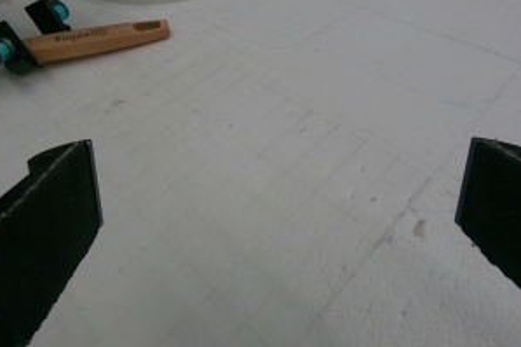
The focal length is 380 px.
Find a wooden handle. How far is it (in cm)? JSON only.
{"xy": [67, 46], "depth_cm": 28.8}
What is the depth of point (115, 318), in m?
0.16
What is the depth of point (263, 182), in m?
0.20
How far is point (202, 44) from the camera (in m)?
0.30
